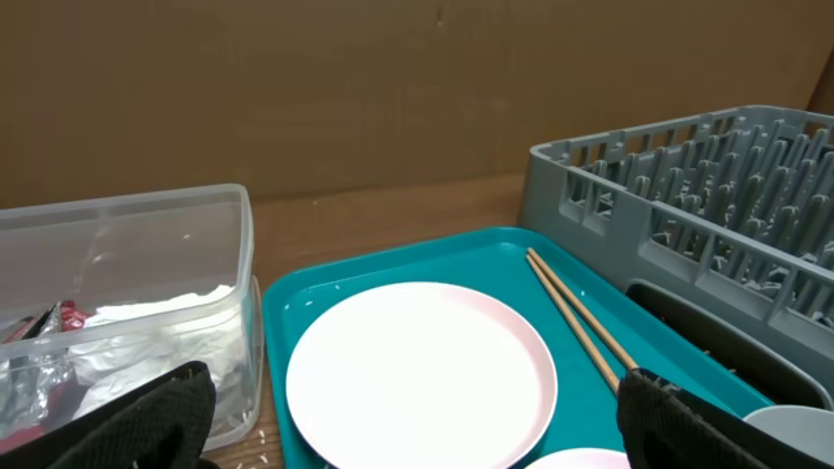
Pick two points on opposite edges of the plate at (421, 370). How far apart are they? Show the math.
Actual span ~ 18.3 cm
Edges: (287, 375), (555, 375)
Span in the image = 555 - 287 = 268 px
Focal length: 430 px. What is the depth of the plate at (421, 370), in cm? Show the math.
Distance from the camera = focal length * actual span / span in the image = 430 * 18.3 / 268 = 29.4 cm
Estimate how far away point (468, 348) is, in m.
0.33
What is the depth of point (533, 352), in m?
0.31
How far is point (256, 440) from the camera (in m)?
0.27
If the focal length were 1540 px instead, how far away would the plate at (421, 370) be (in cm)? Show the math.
Distance from the camera = focal length * actual span / span in the image = 1540 * 18.3 / 268 = 105.2 cm
